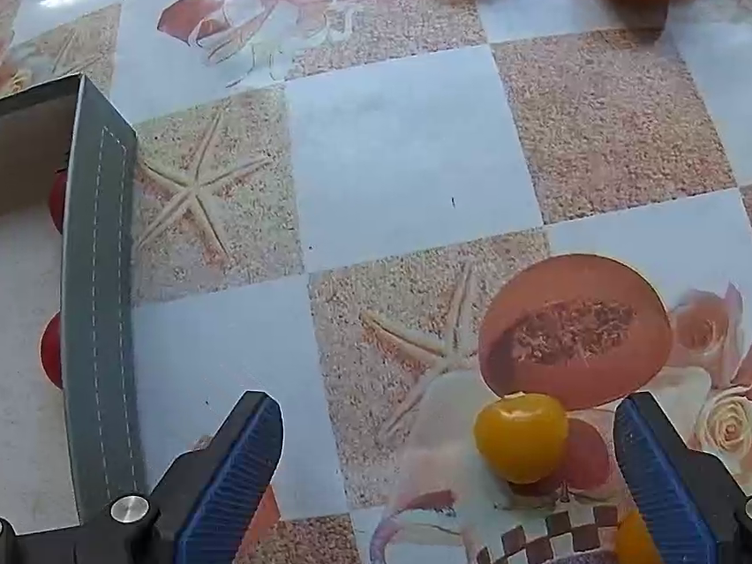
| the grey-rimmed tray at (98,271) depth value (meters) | 0.121 |
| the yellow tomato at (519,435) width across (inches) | 0.8 |
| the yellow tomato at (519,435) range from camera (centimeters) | 11.7 |
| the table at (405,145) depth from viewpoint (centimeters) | 15.5 |
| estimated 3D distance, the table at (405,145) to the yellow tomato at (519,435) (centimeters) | 8.6 |
